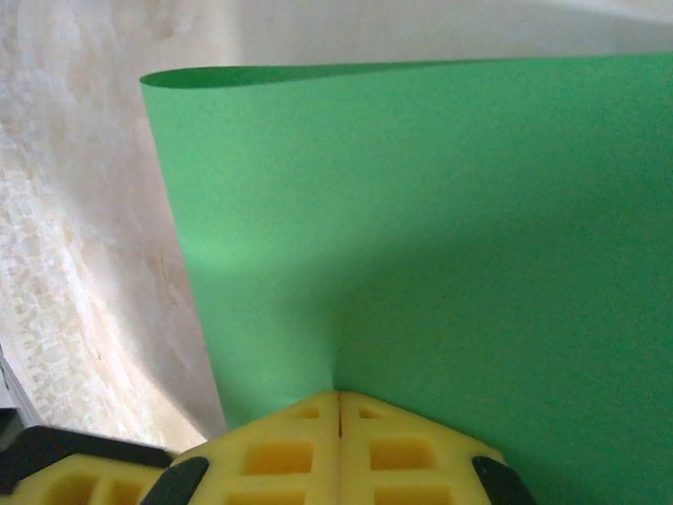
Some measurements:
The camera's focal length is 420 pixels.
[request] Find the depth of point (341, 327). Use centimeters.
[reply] 8.3 cm
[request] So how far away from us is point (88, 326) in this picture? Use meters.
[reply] 0.223 m
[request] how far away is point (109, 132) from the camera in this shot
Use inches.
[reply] 5.7 in
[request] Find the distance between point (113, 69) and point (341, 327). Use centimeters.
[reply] 11.5 cm
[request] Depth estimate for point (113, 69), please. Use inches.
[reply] 5.2 in
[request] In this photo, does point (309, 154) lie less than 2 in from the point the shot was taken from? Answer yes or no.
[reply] No
